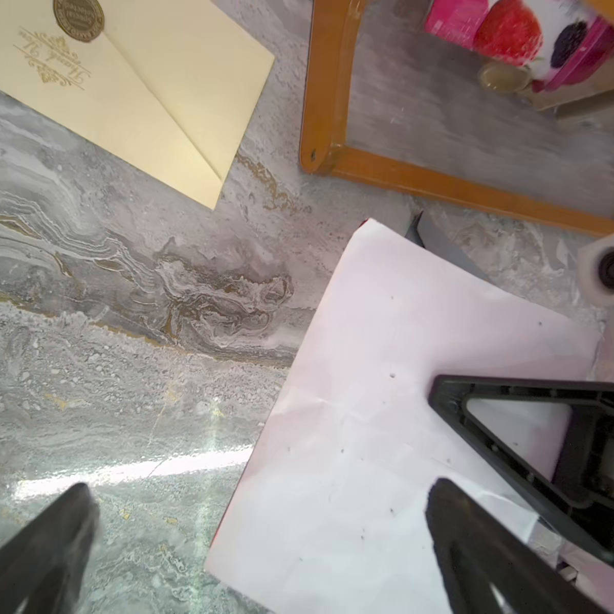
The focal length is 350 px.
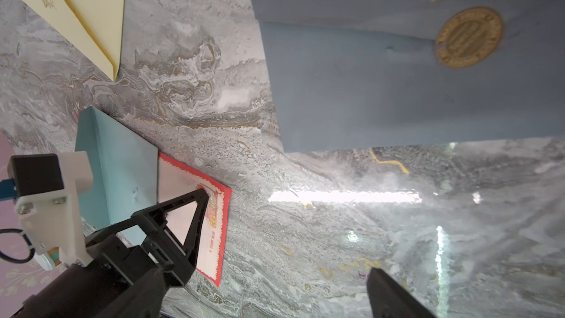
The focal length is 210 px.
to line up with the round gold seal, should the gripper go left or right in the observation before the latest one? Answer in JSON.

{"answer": "left"}

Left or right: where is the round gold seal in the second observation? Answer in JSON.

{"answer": "right"}

